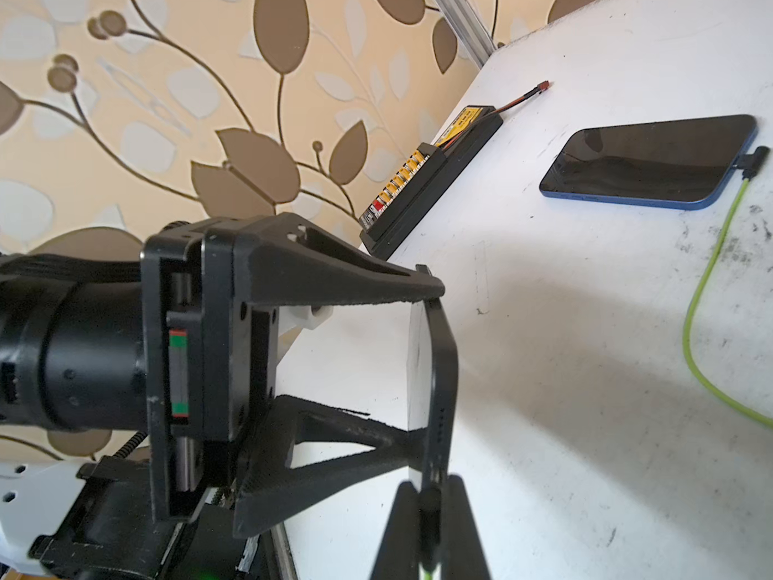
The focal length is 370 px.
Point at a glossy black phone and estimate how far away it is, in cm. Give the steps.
Position in the image: (657, 164)
Edge pixels: (543, 177), (736, 160)
Span in pixels = √((736 - 543)² + (177 - 160)²) = 194 px
Actual span ≈ 14.8 cm
Distance = focal length · actual span / span in pixels = 370 · 14.8 / 194 = 28.2 cm
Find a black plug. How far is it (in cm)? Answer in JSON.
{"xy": [750, 162], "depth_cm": 23.1}
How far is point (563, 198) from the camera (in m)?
0.34
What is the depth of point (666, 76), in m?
0.34
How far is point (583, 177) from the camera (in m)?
0.33
